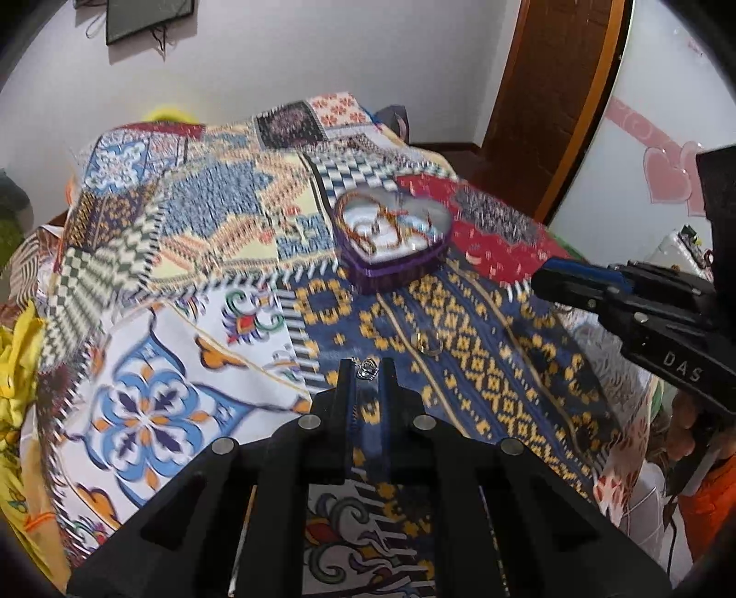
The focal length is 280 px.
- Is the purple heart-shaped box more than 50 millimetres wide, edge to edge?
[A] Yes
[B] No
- A
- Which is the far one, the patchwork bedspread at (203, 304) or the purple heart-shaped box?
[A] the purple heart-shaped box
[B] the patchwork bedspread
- A
